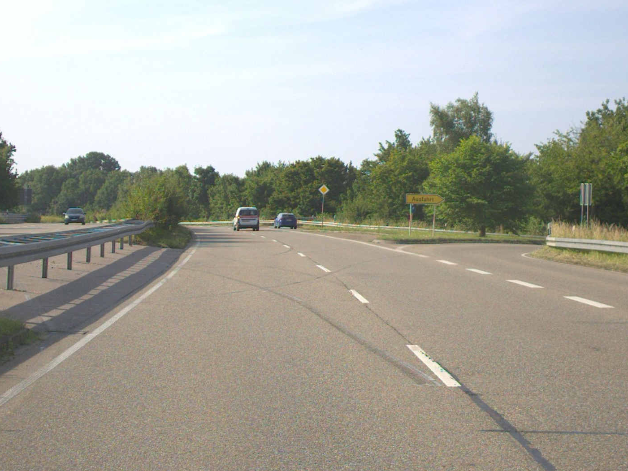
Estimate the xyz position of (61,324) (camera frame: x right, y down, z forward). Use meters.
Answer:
(-3.17, 1.11, 19.28)

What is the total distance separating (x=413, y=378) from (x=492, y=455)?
4412 mm

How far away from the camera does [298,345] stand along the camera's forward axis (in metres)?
17.0

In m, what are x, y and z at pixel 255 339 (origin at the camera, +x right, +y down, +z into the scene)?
(-0.67, 1.19, 17.55)

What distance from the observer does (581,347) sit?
1696 cm

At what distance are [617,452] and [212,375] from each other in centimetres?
506

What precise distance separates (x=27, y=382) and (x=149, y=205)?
163ft

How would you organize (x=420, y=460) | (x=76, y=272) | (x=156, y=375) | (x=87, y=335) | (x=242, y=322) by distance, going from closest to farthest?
(x=420, y=460), (x=156, y=375), (x=87, y=335), (x=242, y=322), (x=76, y=272)

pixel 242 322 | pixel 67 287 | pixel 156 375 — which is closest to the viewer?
pixel 156 375

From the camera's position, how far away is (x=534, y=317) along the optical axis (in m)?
21.2

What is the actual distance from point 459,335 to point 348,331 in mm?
1369

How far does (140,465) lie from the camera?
8.94 meters

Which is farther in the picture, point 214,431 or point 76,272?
point 76,272

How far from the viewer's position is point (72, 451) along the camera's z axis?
374 inches

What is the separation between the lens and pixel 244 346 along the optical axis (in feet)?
55.3

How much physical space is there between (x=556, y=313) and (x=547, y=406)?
10.4m

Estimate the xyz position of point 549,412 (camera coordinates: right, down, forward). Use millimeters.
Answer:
(1769, 1316, 11537)

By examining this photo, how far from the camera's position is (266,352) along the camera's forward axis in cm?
1604

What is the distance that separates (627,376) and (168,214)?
4958cm

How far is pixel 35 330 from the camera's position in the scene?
56.2 feet

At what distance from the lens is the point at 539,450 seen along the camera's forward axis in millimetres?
9695

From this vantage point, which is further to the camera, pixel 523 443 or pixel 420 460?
pixel 523 443
